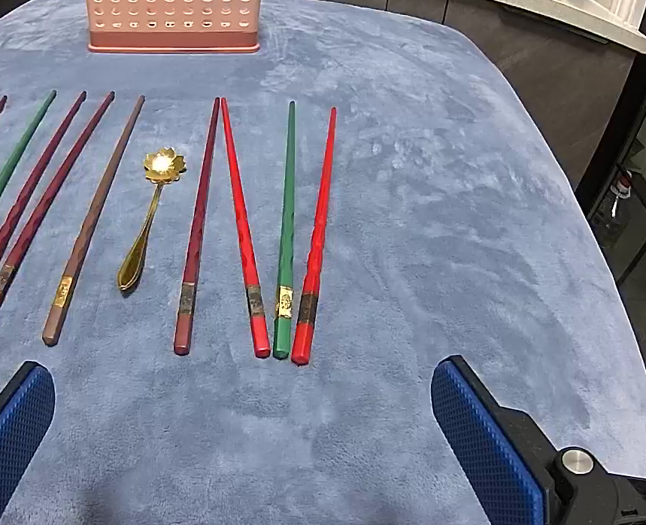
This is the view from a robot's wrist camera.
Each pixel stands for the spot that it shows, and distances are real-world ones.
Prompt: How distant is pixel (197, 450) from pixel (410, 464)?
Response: about 0.094 meters

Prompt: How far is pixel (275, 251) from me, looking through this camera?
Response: about 0.267 meters

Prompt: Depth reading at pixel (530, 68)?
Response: about 0.892 meters

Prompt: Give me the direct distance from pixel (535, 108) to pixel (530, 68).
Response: about 0.105 meters

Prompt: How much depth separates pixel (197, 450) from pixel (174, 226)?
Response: about 0.083 meters

